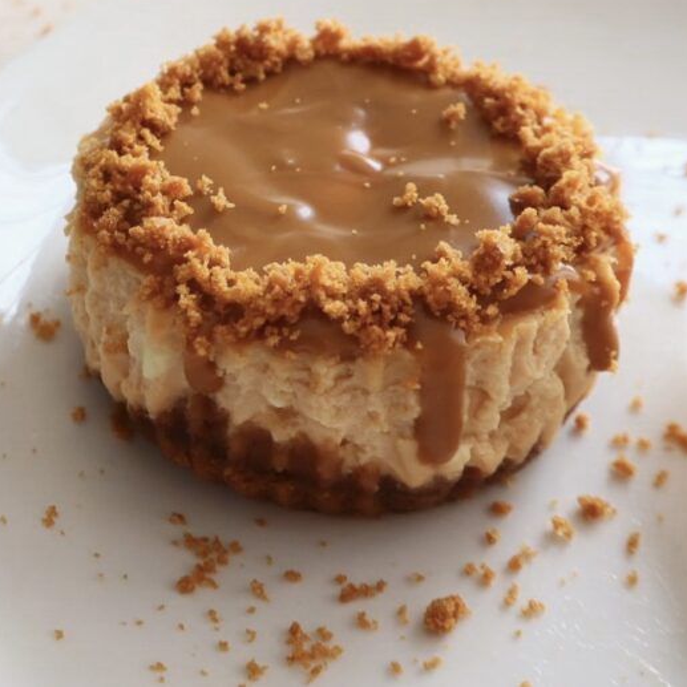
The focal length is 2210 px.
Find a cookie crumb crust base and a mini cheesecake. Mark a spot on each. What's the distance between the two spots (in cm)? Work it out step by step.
Cookie crumb crust base: at (290, 465), depth ≈ 28.2 cm
Mini cheesecake: at (346, 267), depth ≈ 27.8 cm
Offset across the image ≈ 2.6 cm
Depth offset = 28.2 − 27.8 = 0.4 cm
Straight-line distance = √(offset across the image² + depth offset²) = √(2.6² + 0.4²) = 2.6 cm
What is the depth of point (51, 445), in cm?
29.0
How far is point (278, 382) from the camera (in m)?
0.28
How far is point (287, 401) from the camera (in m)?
0.28
